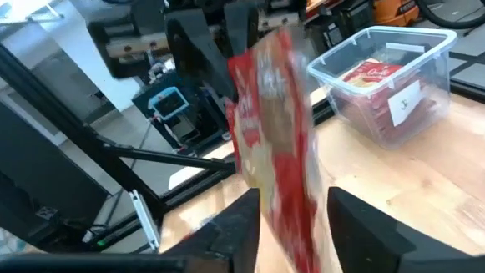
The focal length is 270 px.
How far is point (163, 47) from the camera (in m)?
0.223
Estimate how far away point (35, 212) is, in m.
0.653
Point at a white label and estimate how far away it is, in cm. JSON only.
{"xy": [403, 101], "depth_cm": 44.8}
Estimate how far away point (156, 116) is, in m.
2.576
